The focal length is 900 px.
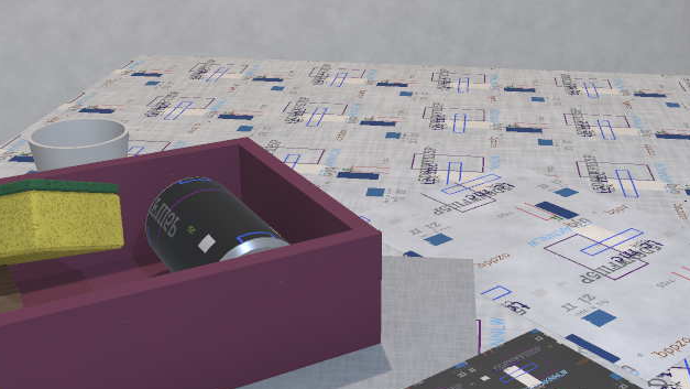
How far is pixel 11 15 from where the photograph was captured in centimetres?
264.7

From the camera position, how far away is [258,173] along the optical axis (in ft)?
2.127

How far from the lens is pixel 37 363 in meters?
0.448

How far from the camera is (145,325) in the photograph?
0.470m

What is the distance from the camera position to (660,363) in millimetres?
532

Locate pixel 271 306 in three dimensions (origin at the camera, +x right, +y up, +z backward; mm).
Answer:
(-41, -63, -504)

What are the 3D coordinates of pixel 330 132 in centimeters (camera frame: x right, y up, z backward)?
(-1.5, 6.4, -93.8)

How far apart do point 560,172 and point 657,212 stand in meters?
0.112

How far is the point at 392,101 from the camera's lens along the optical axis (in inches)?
41.01

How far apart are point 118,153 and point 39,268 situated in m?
0.108

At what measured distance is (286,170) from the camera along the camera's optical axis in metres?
0.621

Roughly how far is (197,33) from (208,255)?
7.661 feet

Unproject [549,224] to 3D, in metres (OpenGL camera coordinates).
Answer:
(0.166, -0.024, -0.720)

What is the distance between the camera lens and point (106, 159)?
2.232 feet

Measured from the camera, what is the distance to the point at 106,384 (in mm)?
470

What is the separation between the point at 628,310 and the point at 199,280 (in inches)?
11.49
